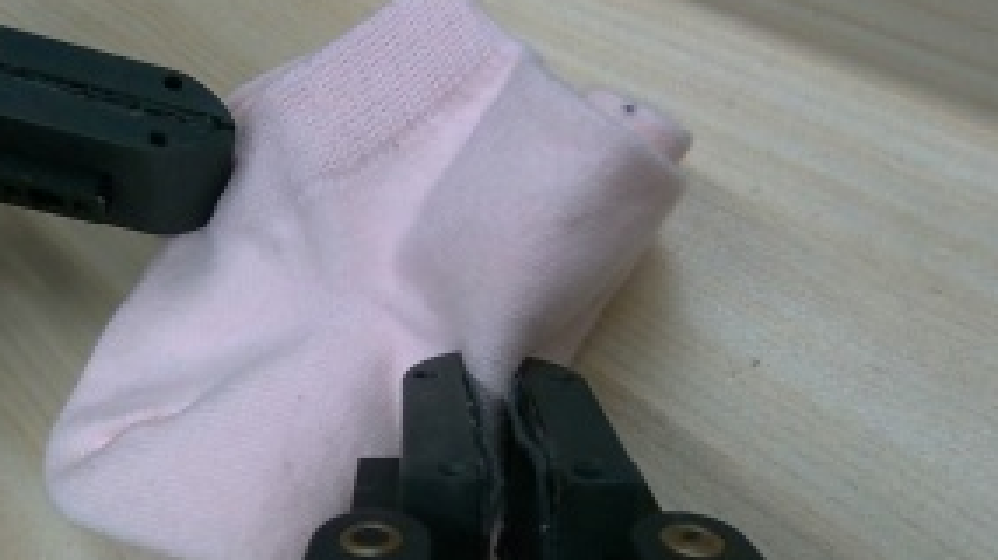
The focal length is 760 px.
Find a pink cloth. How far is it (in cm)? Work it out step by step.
Pixel: (453, 194)
Opposite edges: (186, 559), (522, 46)
Size in pixels = sqrt((522 - 186)^2 + (559 - 46)^2) = 613 px
Actual size: about 7.5 cm
Depth = focal length * actual size / size in pixels = 760 * 7.5 / 613 = 9.3 cm
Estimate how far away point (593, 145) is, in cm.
8.1
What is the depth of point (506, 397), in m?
0.089
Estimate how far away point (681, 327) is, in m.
0.116
